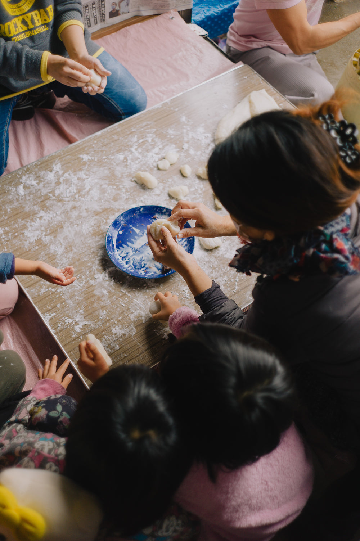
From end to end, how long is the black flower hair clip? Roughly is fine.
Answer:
9 centimeters
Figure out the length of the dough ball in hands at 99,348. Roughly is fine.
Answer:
8 centimeters
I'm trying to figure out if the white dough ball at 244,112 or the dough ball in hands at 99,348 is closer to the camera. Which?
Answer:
the dough ball in hands
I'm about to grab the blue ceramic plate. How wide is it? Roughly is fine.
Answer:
22 centimeters
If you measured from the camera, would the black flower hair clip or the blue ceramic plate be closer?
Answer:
the black flower hair clip
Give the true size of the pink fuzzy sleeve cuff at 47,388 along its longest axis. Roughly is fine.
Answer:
8 centimeters
